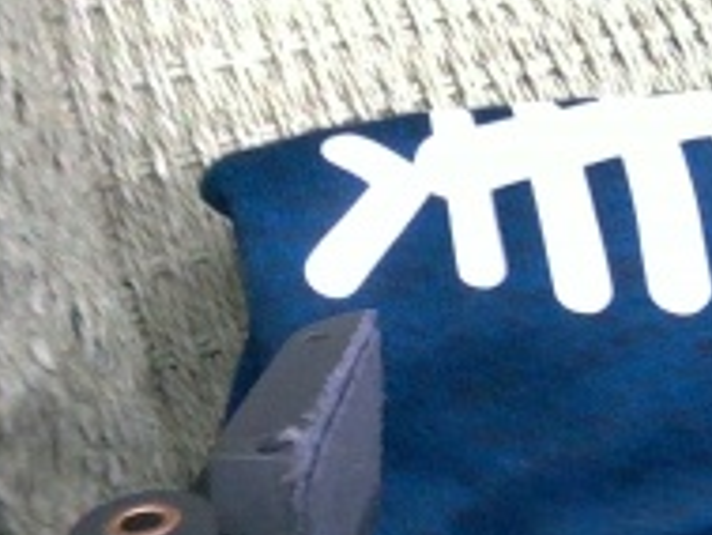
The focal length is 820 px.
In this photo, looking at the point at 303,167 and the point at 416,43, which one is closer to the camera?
the point at 303,167

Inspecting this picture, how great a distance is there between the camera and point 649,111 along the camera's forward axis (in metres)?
0.174

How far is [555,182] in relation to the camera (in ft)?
0.564

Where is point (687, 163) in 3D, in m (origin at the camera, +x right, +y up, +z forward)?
(0.071, 0.023, 0.168)

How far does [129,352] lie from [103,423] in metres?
0.041

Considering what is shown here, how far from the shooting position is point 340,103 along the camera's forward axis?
0.777 feet

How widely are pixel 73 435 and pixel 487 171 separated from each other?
9.4 centimetres

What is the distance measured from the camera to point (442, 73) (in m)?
0.240

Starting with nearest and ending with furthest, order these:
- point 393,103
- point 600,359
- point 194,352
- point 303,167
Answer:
point 600,359 < point 303,167 < point 194,352 < point 393,103

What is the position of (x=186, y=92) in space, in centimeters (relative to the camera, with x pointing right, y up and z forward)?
(-4.4, 4.7, 23.8)

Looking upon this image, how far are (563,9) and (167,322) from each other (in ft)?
0.479

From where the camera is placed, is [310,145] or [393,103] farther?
[393,103]

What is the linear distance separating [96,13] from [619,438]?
183mm

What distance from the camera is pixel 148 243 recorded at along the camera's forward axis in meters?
0.224

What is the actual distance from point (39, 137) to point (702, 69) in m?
0.181

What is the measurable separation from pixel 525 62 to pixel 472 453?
12.9cm

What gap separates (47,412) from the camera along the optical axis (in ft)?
0.444

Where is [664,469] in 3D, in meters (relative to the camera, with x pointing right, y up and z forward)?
(0.062, -0.040, 0.154)

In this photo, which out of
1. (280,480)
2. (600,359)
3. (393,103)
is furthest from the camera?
(393,103)

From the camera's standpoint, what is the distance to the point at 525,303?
0.165m

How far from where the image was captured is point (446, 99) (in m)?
0.237

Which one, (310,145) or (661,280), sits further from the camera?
(310,145)

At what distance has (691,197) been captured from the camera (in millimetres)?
165
